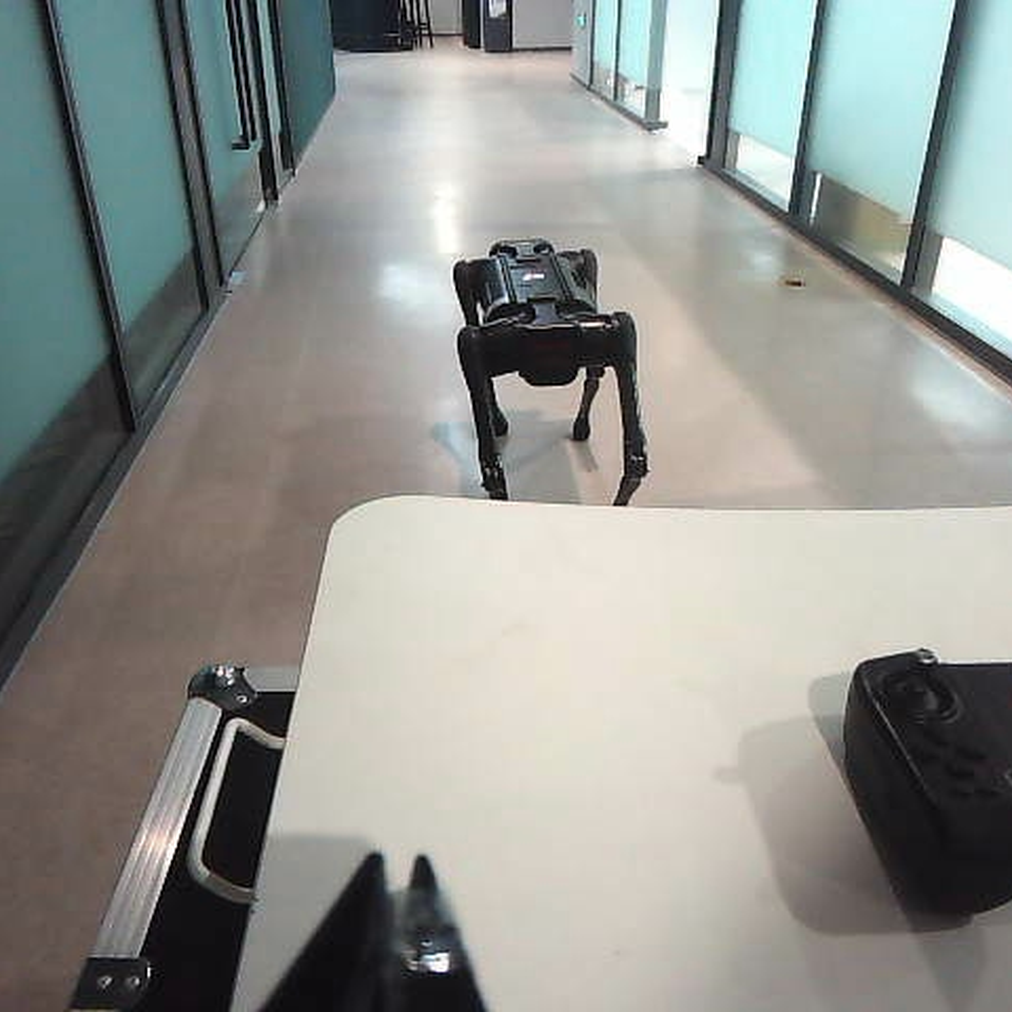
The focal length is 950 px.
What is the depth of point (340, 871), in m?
0.361
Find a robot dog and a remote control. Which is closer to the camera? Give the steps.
Robot dog: at (542, 317), depth ≈ 176.1 cm
Remote control: at (975, 770), depth ≈ 35.7 cm
Comparison: 35.7 < 176.1
Closer to the camera: remote control
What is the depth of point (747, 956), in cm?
33.2
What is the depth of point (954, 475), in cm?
222.8
